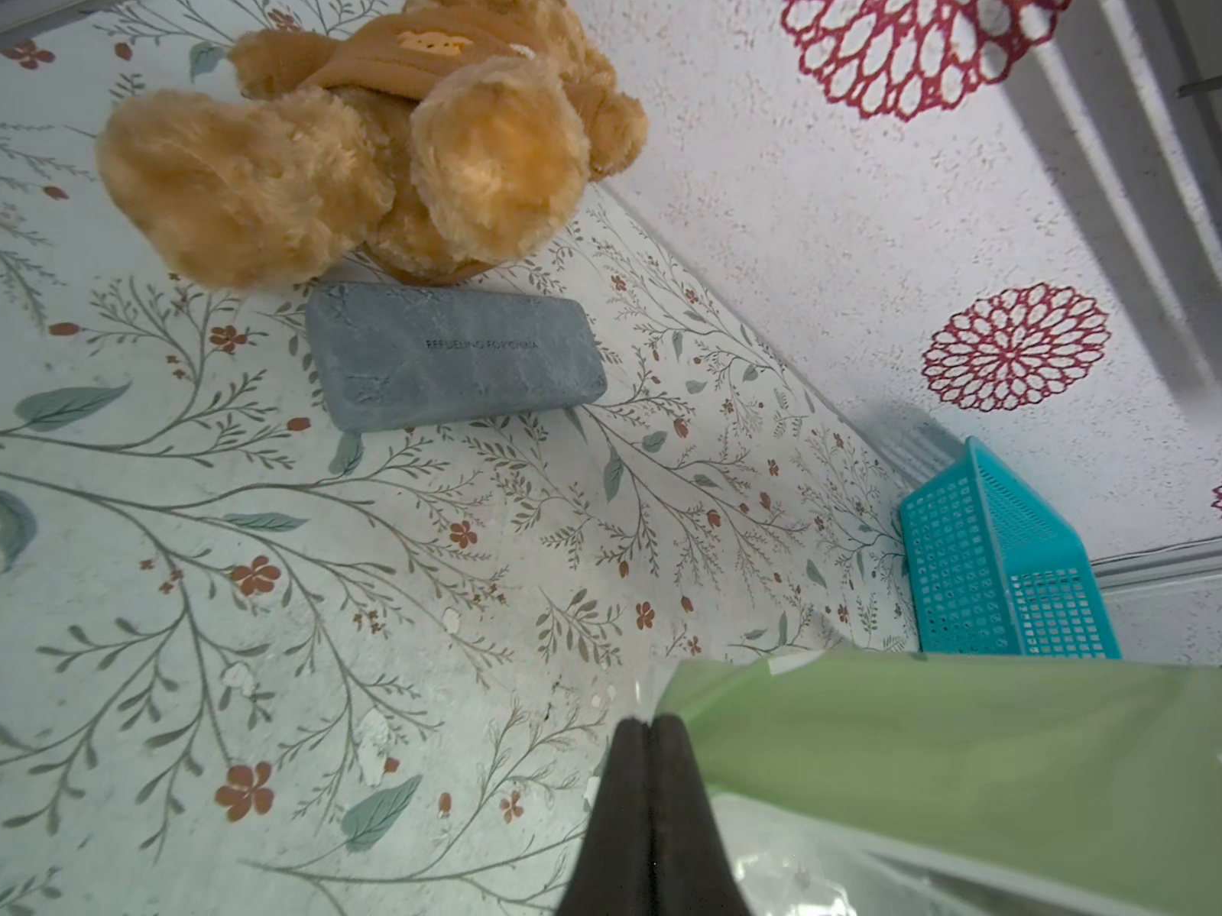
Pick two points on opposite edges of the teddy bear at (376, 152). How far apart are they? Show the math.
Real size: about 24.0 cm
Edges: (118, 208), (632, 97)
Size in the image = sqrt((632 - 118)^2 + (208 - 97)^2) = 526 px
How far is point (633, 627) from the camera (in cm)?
33.1
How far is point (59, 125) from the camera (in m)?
0.237
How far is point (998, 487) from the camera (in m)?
0.645
